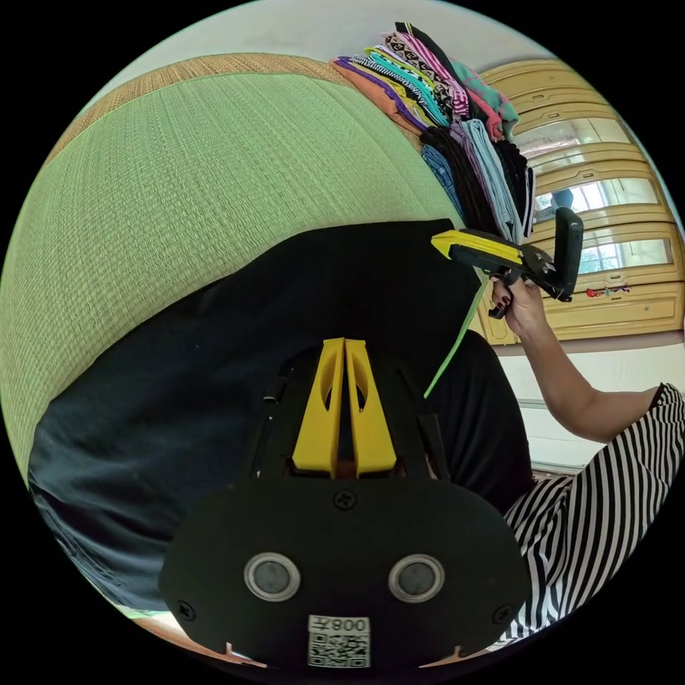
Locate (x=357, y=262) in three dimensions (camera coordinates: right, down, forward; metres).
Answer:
(0.012, -0.103, 0.227)

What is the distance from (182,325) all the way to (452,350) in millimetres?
379

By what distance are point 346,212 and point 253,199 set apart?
0.382 ft

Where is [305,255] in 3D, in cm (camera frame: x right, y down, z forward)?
(-4.4, -9.5, 18.7)

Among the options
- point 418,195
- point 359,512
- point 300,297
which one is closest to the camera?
point 359,512

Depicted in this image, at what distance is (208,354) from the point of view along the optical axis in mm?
138

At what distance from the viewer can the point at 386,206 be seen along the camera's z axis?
265mm

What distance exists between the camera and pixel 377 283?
242 millimetres

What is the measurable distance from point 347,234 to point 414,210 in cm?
19.1

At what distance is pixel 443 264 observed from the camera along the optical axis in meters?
0.334

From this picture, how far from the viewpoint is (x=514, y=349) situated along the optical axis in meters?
1.384

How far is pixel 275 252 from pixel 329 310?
0.257 ft

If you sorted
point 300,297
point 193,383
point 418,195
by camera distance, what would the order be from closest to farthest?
point 193,383
point 300,297
point 418,195

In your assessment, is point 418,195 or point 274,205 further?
point 418,195

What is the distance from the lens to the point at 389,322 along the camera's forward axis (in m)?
0.252

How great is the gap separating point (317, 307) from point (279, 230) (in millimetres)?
91

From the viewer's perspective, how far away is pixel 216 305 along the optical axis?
141mm

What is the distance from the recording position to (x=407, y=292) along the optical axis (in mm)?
272

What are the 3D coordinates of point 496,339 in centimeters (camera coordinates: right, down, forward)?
(135.7, -8.5, 153.2)

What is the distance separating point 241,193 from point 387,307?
21.7 cm

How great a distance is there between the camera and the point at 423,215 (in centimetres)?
32.4

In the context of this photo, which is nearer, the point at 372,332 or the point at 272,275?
the point at 272,275

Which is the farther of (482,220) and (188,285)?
(482,220)
